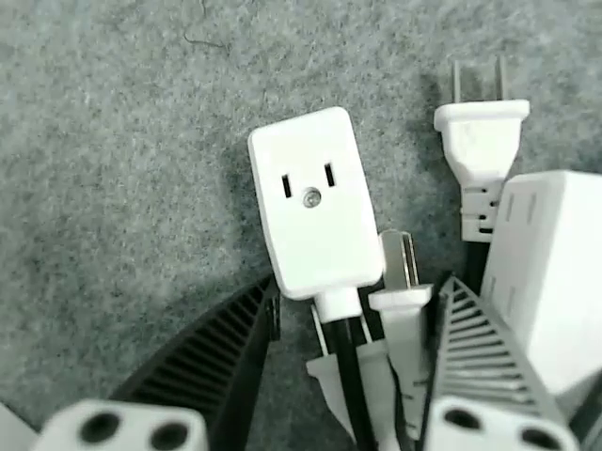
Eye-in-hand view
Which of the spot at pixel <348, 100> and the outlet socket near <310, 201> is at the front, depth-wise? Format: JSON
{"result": "outlet socket near <310, 201>"}

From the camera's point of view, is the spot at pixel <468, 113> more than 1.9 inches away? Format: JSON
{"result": true}

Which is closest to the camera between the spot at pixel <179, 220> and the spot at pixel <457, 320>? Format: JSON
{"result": "spot at pixel <457, 320>"}

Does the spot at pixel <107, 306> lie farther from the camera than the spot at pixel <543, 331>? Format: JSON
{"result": true}

